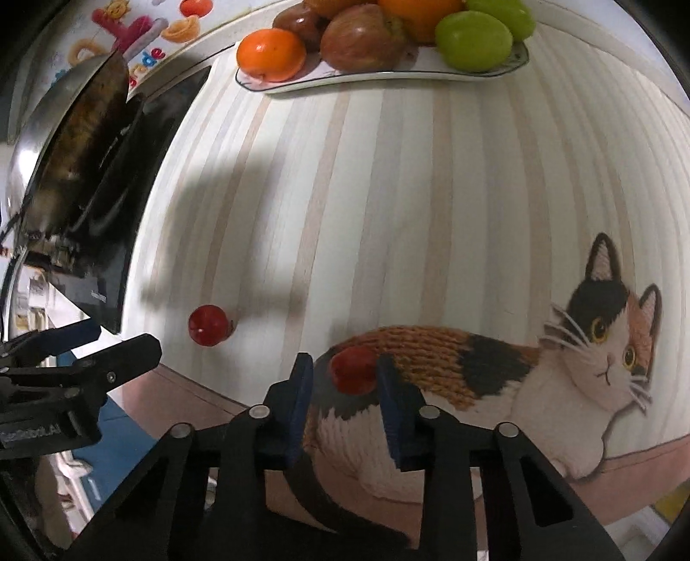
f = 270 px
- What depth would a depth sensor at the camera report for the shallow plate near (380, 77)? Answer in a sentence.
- From the lens, the shallow plate near (380, 77) is about 152mm away.
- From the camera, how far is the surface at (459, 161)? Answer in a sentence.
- From the viewpoint of this photo, the surface at (459, 161) is 145mm away.
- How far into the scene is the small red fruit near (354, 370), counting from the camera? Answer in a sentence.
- From the lens, the small red fruit near (354, 370) is about 128mm away.
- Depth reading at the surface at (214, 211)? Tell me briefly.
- The surface at (214, 211) sits 198mm from the camera.
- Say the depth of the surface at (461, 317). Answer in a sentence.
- The distance from the camera to the surface at (461, 317) is 136mm.
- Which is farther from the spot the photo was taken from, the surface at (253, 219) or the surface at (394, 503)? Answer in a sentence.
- Comparing the surface at (253, 219) with the surface at (394, 503), the object at greater depth is the surface at (253, 219).
